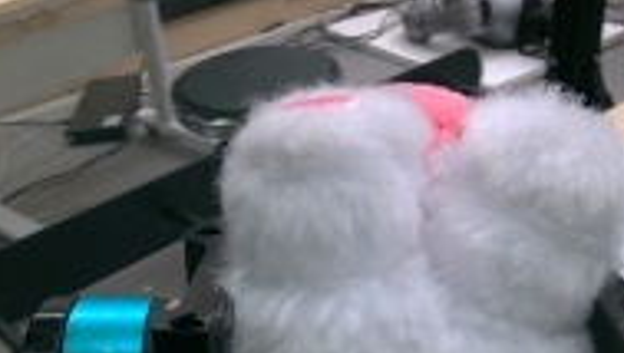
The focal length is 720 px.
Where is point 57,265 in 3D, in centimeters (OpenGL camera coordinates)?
(-7.8, -2.8, -21.9)

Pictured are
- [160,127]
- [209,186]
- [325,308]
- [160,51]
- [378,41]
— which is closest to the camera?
[325,308]

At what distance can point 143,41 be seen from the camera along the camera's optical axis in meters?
1.92

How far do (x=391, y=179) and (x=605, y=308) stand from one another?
28mm

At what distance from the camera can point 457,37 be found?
2520 millimetres

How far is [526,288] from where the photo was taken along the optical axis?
0.08 meters

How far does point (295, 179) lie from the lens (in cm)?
7.8

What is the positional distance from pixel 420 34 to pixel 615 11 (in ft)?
2.83

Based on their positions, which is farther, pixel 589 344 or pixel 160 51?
pixel 160 51

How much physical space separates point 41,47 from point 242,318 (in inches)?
72.56

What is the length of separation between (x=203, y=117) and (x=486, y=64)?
1358mm

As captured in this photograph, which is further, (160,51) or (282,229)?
(160,51)

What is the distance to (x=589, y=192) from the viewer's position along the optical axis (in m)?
0.08

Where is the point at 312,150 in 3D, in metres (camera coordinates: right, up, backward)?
(0.000, 0.003, -0.078)

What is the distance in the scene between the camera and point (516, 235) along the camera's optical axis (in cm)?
7.6

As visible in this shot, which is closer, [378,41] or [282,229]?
[282,229]

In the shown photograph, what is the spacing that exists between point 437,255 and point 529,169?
0.01 metres

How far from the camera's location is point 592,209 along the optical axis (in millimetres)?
76

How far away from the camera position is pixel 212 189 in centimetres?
24.0

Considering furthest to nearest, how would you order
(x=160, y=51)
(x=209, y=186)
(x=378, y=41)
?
(x=378, y=41) > (x=160, y=51) > (x=209, y=186)

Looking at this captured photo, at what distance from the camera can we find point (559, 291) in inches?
3.01

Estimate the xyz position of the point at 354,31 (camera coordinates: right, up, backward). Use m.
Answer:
(0.162, 0.539, -2.727)
